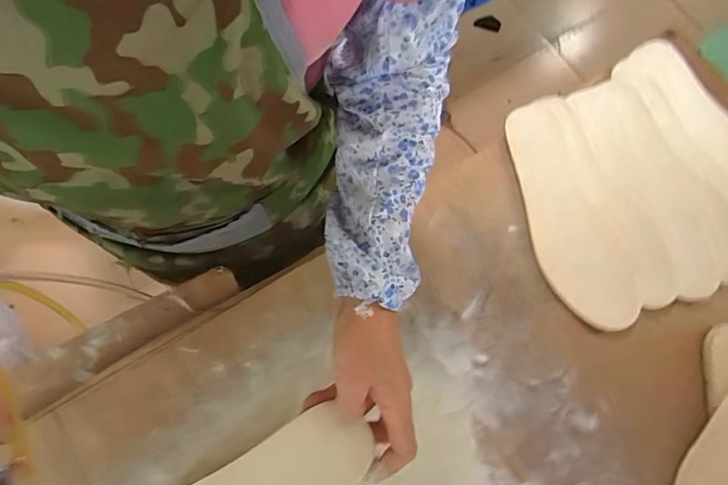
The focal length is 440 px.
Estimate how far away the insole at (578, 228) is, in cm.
51.6
